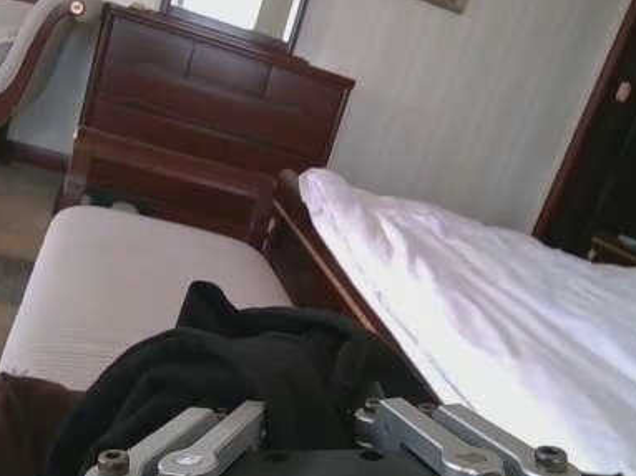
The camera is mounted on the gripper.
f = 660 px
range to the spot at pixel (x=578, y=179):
155 inches
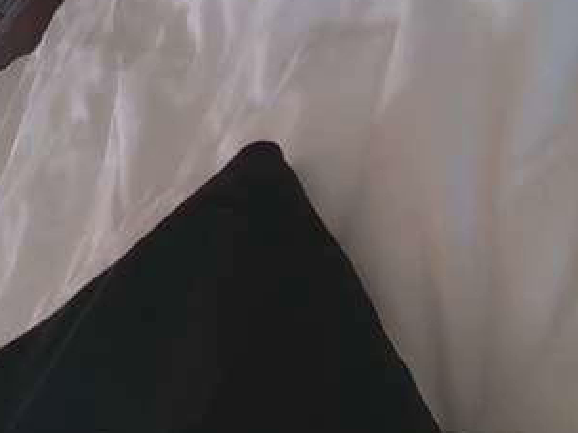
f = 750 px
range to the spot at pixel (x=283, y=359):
9 inches
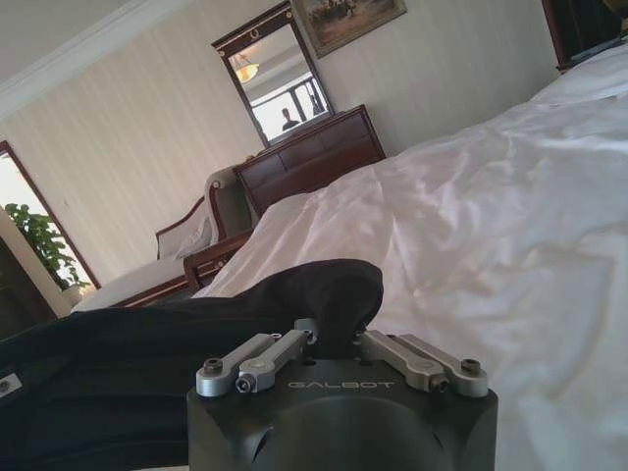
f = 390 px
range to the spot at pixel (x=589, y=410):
10 inches
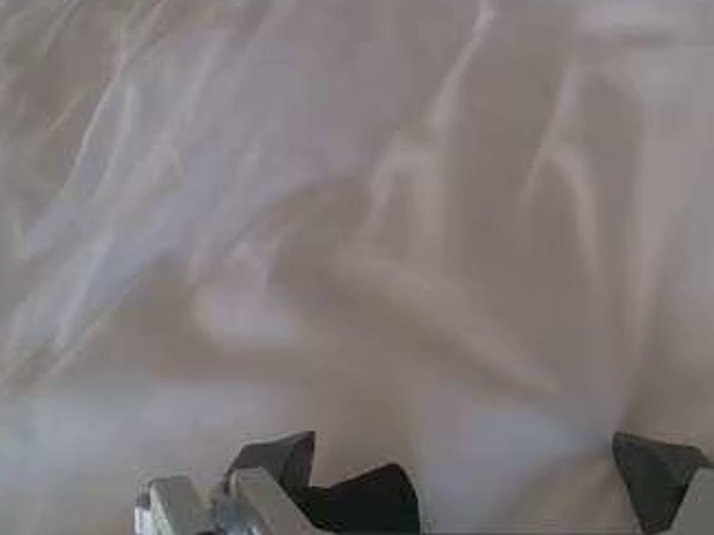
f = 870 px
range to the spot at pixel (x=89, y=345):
13 inches
